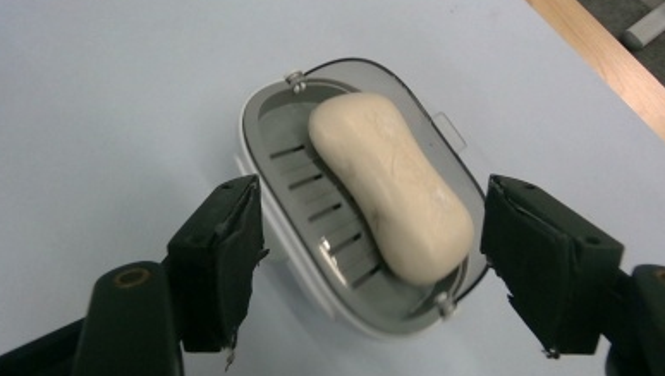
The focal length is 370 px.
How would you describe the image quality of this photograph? The photograph is somewhat soft and slightly blurry, though the main objects remain recognizable.
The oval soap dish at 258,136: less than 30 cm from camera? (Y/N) Y
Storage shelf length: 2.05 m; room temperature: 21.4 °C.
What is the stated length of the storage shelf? The stated length of the storage shelf is 2.05 m.
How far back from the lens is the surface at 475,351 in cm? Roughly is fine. From where the picture was taken, the surface at 475,351 is about 20 cm away.
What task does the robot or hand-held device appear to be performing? It appears to be reaching for a bar of soap in a soap dish or for the dish itself.
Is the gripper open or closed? The gripper is open.
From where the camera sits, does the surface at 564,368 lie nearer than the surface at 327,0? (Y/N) Y
